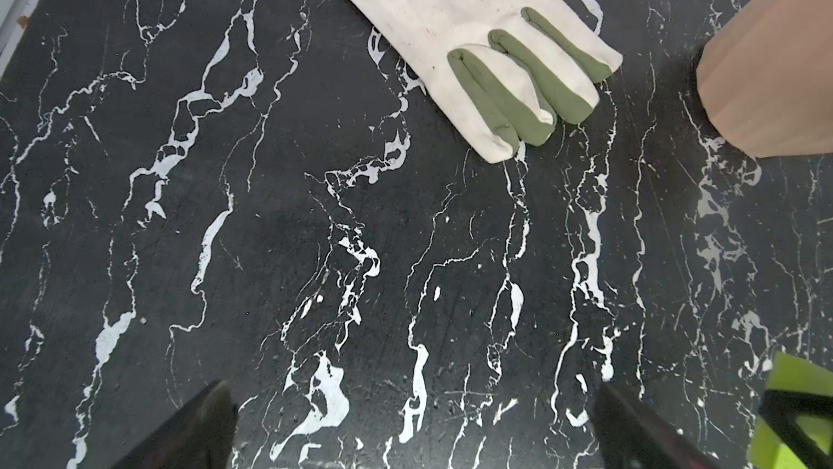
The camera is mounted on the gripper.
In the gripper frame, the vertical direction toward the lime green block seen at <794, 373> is down.
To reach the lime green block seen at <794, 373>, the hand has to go right.
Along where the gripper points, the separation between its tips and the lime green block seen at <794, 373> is 2.9 in.
